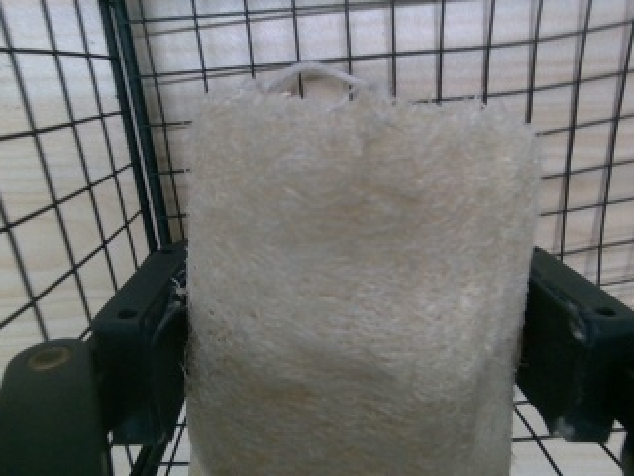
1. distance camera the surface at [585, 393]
7.0 cm
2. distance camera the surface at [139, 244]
13.2 cm
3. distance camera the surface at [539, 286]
7.9 cm
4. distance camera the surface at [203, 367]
7.2 cm
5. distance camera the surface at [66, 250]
13.3 cm
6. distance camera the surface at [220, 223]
6.6 cm
